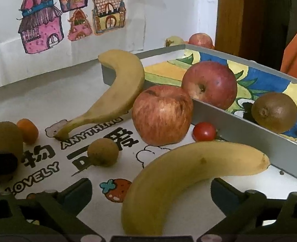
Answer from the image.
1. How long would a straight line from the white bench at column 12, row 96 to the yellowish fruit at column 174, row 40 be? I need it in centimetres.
39.1 centimeters
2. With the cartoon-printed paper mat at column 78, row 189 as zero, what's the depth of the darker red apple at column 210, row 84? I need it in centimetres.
11.3 centimeters
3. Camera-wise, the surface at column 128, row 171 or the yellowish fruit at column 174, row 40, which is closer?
the surface at column 128, row 171
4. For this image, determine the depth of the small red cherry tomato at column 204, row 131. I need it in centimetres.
21.1 centimeters
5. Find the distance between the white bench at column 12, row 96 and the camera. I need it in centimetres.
29.5 centimeters
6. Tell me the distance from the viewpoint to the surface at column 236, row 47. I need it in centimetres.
52.2 centimeters
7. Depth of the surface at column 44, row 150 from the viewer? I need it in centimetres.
20.9 centimeters
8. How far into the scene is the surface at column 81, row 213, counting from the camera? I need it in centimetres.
14.6 centimeters
